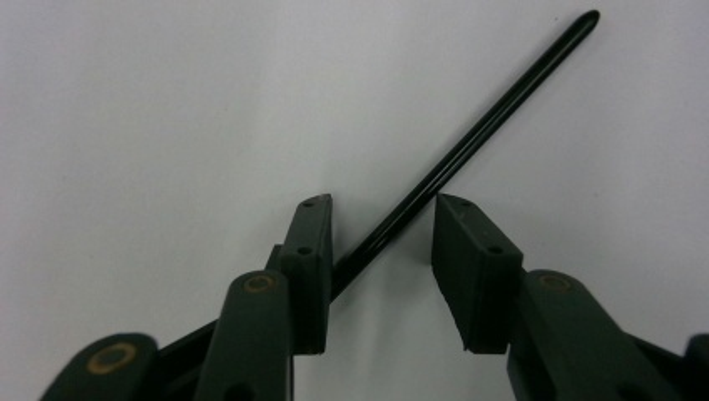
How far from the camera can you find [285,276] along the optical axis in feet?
0.22

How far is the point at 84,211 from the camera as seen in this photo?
0.11m

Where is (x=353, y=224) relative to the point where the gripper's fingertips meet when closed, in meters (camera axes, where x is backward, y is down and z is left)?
(0.005, 0.000, 0.010)

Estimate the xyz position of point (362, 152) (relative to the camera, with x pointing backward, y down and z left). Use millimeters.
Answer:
(-107, -14, -2)

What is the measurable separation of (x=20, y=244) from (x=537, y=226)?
0.16 m

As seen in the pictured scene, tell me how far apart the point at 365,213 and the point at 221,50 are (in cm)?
6.3

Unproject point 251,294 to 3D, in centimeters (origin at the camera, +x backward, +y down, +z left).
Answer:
(-6.2, 1.6, 1.8)

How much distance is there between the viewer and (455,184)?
108 millimetres

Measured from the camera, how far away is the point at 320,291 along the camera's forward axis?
0.07m

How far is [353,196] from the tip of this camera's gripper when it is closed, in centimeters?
1.4

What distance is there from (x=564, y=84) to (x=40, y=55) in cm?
15.4

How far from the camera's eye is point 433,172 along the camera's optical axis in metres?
0.11

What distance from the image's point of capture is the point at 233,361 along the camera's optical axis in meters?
0.05

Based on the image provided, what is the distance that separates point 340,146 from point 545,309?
0.227ft

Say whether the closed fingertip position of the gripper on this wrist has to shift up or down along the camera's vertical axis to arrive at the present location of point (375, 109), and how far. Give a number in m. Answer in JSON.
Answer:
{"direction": "up", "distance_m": 0.034}

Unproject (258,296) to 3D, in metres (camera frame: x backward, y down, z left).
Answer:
(-0.062, 0.016, 0.016)

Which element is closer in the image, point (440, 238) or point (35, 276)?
point (440, 238)

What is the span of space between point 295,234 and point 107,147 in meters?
0.07

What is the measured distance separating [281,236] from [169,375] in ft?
0.18

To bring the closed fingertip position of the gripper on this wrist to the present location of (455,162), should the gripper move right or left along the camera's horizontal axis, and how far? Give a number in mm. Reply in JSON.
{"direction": "right", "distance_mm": 20}

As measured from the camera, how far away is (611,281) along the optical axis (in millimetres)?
110

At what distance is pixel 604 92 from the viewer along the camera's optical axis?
0.347 ft

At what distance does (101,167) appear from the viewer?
10.8 cm

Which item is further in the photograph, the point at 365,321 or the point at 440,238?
the point at 365,321
